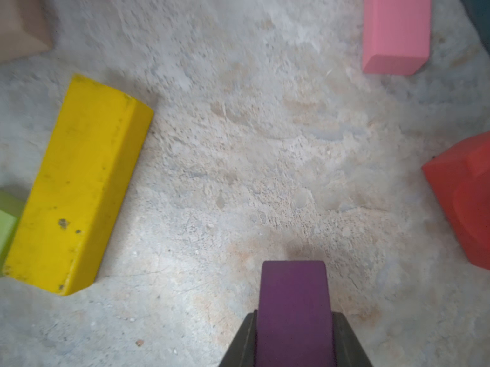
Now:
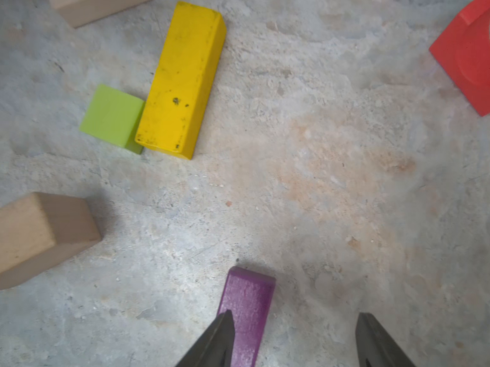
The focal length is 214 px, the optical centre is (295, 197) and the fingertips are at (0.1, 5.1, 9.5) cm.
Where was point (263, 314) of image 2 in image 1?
out of view
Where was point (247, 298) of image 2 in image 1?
out of view
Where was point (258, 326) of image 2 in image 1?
out of view
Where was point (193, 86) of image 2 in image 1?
[89, 205]
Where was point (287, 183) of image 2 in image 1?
[216, 324]
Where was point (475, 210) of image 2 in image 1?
out of view
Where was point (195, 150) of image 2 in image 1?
[99, 272]
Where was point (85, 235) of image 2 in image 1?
out of view
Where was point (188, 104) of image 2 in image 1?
[80, 230]
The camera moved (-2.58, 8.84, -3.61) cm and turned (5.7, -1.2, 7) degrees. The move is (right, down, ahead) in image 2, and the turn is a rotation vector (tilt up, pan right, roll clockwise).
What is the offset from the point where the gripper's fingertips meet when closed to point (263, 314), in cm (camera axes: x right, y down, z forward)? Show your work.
Match in image 1: out of view, so can't triangulate
Depth ≈ 12.3 cm
Right of the camera ≈ -1.8 cm
Down from the camera ≈ 6.3 cm
Offset = (right, down, depth) − fingertips = (-1.8, 6.3, 12.3) − (0.1, 5.1, 9.5) = (-1.9, 1.2, 2.8) cm
Between the fingers? no
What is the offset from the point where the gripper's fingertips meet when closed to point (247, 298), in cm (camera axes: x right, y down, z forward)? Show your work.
Match in image 1: out of view, so can't triangulate
Depth ≈ 12.3 cm
Right of the camera ≈ -2.7 cm
Down from the camera ≈ 5.4 cm
Offset = (right, down, depth) − fingertips = (-2.7, 5.4, 12.3) − (0.1, 5.1, 9.5) = (-2.8, 0.3, 2.8) cm
Between the fingers? no
